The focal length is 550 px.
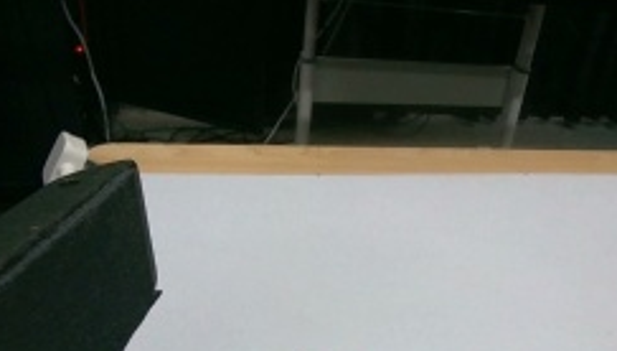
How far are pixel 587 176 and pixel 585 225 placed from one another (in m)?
0.11

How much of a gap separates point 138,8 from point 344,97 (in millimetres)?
802

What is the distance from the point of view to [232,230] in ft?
1.32

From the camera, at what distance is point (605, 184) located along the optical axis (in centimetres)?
51.9

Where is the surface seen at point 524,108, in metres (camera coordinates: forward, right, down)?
(2.635, 1.070, -0.336)

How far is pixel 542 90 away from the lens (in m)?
2.60

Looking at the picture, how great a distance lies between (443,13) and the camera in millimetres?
2232

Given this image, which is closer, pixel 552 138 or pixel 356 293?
pixel 356 293

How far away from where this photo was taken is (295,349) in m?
0.30

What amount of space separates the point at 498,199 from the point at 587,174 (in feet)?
0.51

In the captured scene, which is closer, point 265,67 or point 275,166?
point 275,166

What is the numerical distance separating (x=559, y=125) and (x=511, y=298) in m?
2.63

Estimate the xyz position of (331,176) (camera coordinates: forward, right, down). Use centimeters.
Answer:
(49.2, 2.2, 0.1)

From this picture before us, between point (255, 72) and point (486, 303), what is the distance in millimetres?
1830

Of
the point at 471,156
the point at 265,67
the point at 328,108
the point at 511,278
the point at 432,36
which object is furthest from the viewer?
the point at 328,108

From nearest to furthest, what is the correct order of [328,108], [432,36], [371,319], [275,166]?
[371,319], [275,166], [432,36], [328,108]

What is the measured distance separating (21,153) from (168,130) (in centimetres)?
71.4

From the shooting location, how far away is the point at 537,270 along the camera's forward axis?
0.38 meters

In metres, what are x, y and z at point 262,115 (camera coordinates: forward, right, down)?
(2.151, -0.165, -0.224)

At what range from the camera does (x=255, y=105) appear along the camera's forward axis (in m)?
2.14

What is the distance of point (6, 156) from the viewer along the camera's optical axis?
59.82 inches

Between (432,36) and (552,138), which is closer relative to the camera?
(432,36)

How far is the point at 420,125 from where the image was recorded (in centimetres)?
243.5
